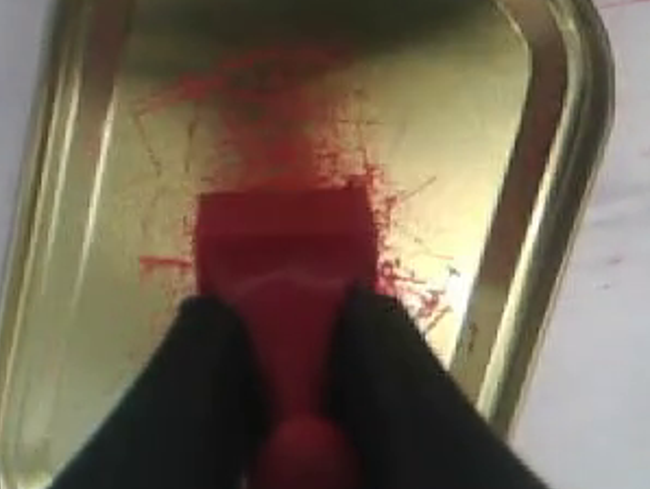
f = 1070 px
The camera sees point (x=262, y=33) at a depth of 16.4 centimetres.
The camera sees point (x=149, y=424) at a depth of 9.0 centimetres.
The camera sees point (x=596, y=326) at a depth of 18.5 centimetres.
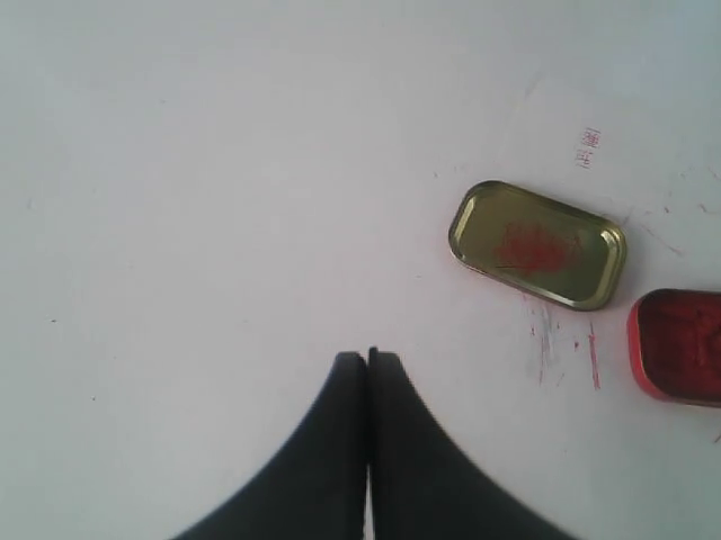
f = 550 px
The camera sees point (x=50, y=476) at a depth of 41.0 centimetres.
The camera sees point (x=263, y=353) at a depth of 43.6 centimetres.
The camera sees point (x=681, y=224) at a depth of 45.6 centimetres.
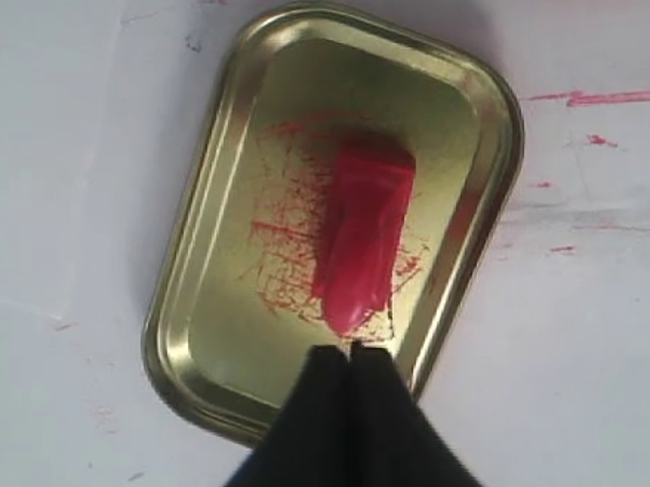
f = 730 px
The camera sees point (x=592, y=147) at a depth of 20.0 centimetres.
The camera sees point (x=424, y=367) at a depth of 22.6 centimetres.
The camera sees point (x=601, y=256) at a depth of 21.0 centimetres.
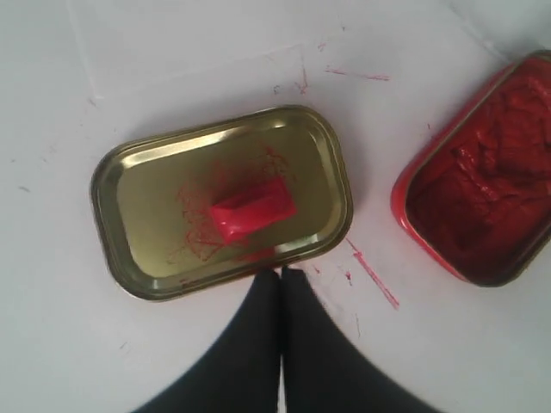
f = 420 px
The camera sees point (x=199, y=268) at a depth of 23.4 centimetres.
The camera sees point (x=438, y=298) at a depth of 25.0 centimetres.
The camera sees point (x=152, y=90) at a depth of 23.4 centimetres.
